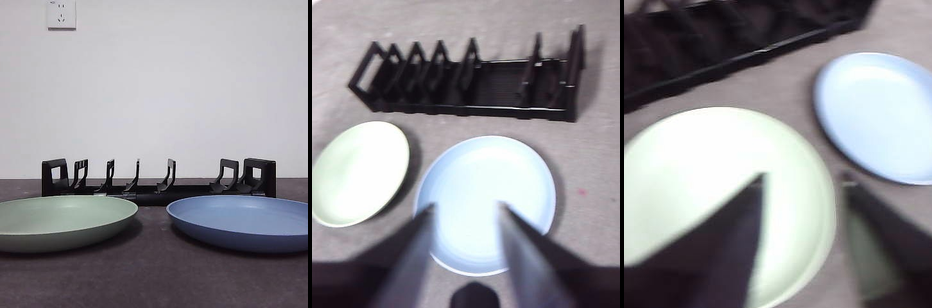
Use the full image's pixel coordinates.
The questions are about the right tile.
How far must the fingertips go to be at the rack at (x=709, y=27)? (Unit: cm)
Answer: 42
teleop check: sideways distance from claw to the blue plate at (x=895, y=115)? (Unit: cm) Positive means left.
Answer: -12
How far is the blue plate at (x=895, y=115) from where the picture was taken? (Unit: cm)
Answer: 53
